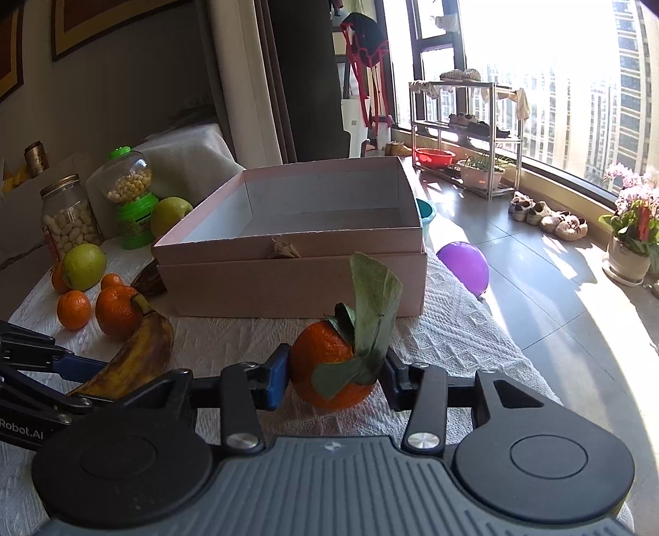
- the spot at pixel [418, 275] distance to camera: 192 mm
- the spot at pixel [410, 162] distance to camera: 2661 mm
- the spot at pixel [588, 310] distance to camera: 872 mm
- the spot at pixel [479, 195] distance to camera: 1852 mm
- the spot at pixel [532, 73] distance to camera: 1392 mm
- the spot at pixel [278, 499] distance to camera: 41 mm
